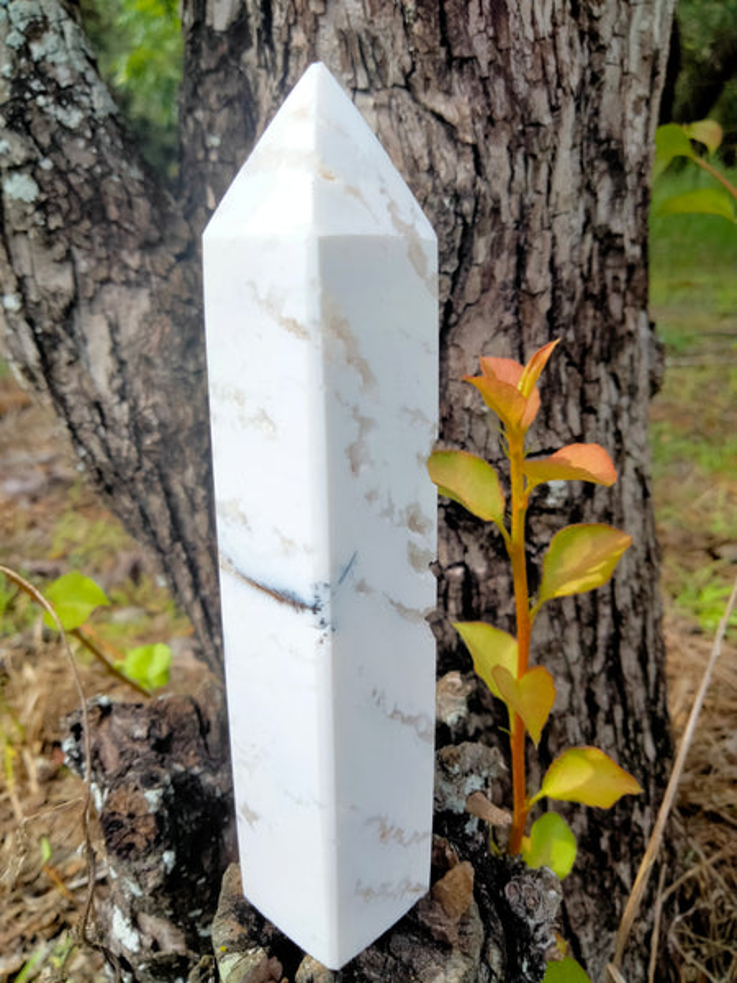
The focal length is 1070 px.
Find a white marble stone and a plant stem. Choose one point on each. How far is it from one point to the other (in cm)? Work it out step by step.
White marble stone: at (328, 516), depth ≈ 24.3 cm
Plant stem: at (521, 633), depth ≈ 28.8 cm
Gap in the image plane ≈ 6.0 cm
Depth gap = 28.8 - 24.3 = 4.5 cm
Straight-line distance = √(gap in the image plane² + depth gap²) = √(6.0² + 4.5²) = 7.5 cm
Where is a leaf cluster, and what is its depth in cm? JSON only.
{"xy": [560, 579], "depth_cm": 28.4}
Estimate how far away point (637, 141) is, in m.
0.364
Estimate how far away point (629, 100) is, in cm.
35.7
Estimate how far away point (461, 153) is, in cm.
33.5
